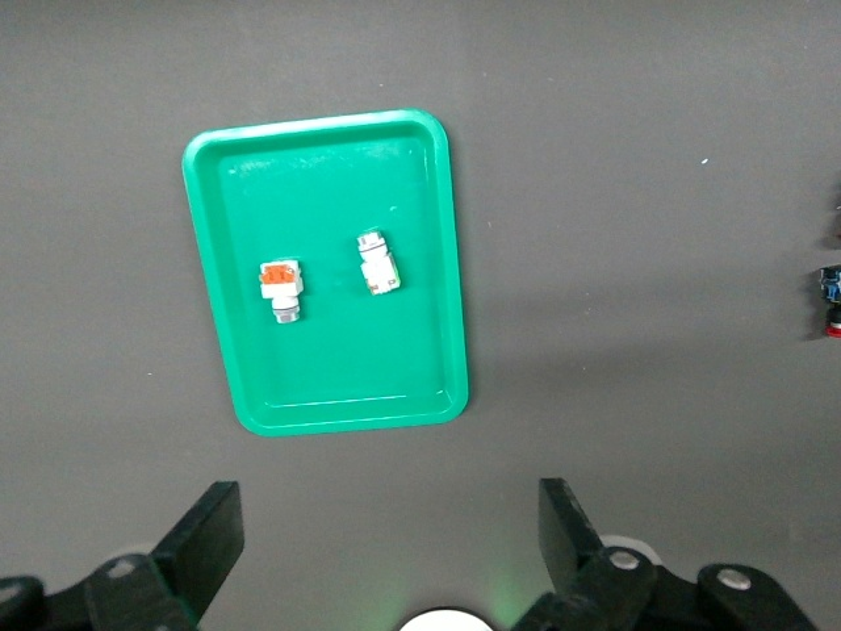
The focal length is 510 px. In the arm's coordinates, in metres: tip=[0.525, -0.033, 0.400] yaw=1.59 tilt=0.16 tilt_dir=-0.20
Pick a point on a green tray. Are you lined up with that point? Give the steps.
Green tray: pixel (330, 370)
Where the gripper would land: (427, 287)
Offset right in the image ~ -0.114 m
Offset up in the image ~ -0.094 m
Image right, in the arm's axes = (cos(yaw), sin(yaw)) = (cos(1.59), sin(1.59)) = (-0.019, 1.000)
Image up, in the arm's axes = (-sin(yaw), cos(yaw)) = (-1.000, -0.019)
Move = offset right * image right + offset up * image up = -0.114 * (-0.019, 1.000) + (-0.094) * (-1.000, -0.019) = (0.096, -0.112) m
New position = tip + move = (0.525, -0.033) + (0.096, -0.112) = (0.621, -0.145) m
Distance to move = sqrt(0.096**2 + (-0.112)**2) = 0.148 m
Lined up (within 0.02 m)? 0.148 >= 0.02, so no
